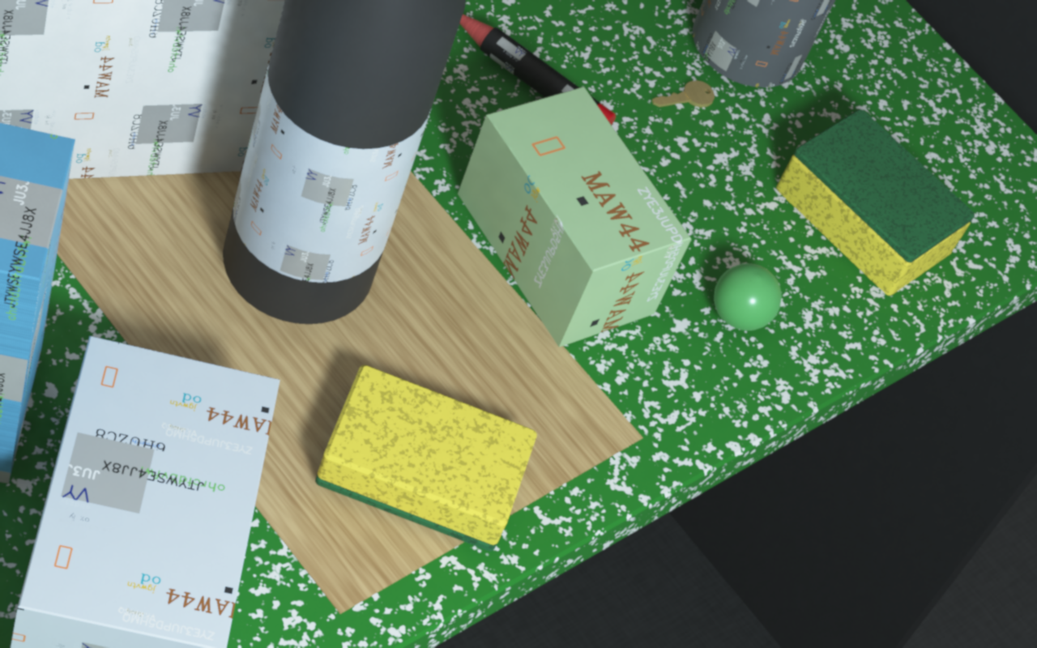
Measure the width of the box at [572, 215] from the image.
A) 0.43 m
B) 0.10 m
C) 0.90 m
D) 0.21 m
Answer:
B
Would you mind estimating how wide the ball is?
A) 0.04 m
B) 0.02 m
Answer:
A
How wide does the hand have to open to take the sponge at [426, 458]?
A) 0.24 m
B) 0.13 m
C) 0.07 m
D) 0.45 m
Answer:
C
